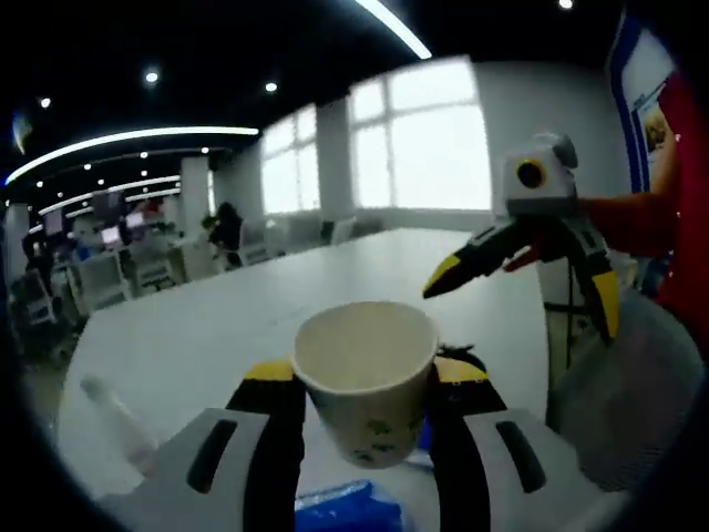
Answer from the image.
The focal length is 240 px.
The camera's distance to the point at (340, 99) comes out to 9.1 ft.
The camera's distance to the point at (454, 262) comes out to 0.7 ft.
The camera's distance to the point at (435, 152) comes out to 7.5 ft.
